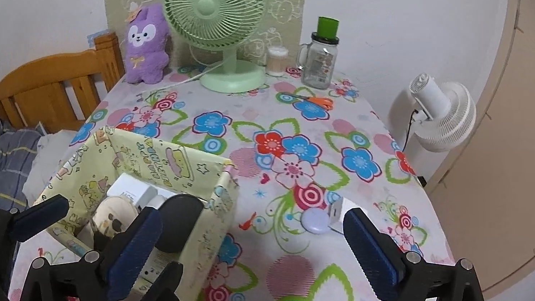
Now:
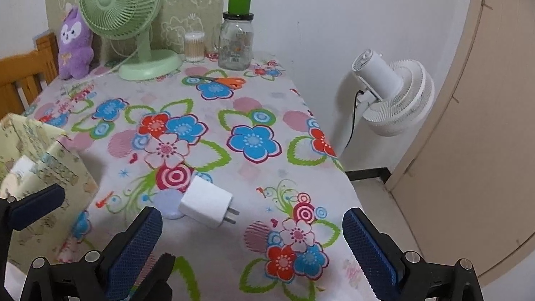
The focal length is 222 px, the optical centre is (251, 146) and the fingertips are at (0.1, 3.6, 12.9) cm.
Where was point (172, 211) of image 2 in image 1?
[321, 227]
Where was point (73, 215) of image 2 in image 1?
[221, 240]
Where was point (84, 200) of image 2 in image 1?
[229, 224]
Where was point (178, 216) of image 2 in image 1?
[326, 231]
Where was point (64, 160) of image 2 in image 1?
[230, 190]
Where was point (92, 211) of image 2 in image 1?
[237, 234]
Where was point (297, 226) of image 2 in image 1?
[403, 231]
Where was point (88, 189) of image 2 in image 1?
[232, 213]
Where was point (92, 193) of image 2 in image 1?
[232, 215]
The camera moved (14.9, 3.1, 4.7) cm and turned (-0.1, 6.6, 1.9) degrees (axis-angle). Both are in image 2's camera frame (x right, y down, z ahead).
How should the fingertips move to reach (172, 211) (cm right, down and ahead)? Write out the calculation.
In image 1: (321, 227)
Lens distortion: too large to triangulate
Depth by eye ≈ 22.0 cm
Right of the camera ≈ -8.6 cm
Down from the camera ≈ 7.0 cm
Offset = (right, down, depth) − fingertips = (-8.6, 7.0, 22.0) − (0.1, 3.6, 12.9) = (-8.7, 3.4, 9.1) cm
Would closing now pinch that exact spot? no
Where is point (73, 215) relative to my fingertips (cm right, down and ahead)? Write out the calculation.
In image 1: (221, 240)
Lens distortion: too large to triangulate
Depth by eye ≈ 18.5 cm
Right of the camera ≈ -20.7 cm
Down from the camera ≈ 8.0 cm
Offset = (right, down, depth) − fingertips = (-20.7, 8.0, 18.5) − (0.1, 3.6, 12.9) = (-20.8, 4.4, 5.6) cm
Would closing now pinch that exact spot? no
